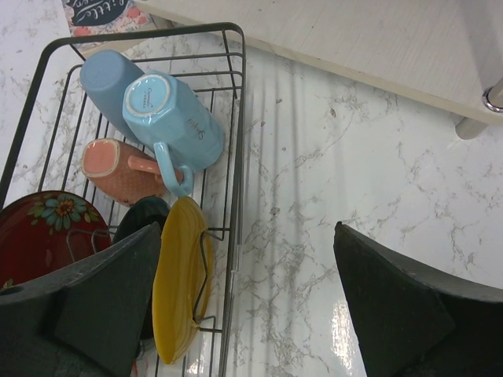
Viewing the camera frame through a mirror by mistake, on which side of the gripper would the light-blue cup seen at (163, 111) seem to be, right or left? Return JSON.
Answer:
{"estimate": "right"}
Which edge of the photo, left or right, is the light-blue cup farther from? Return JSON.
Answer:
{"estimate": "right"}
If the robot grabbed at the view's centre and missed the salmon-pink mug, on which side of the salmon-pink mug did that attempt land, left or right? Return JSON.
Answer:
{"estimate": "right"}
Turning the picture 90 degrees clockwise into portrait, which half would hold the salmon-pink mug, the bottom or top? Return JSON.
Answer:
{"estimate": "top"}
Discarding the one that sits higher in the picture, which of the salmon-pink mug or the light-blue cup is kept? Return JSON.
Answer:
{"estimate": "the salmon-pink mug"}
